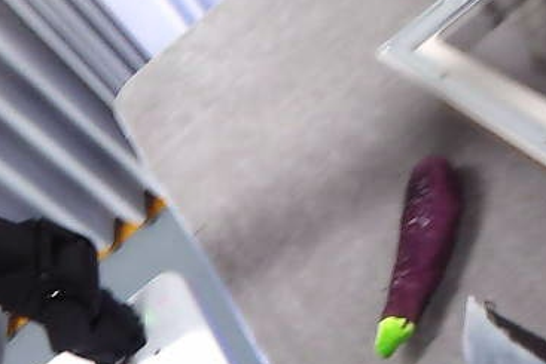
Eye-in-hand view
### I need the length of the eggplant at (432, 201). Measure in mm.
151mm, roughly.

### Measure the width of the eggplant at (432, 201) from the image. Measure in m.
The eggplant at (432, 201): about 0.035m.

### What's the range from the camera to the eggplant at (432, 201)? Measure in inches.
Close to 20.3in.

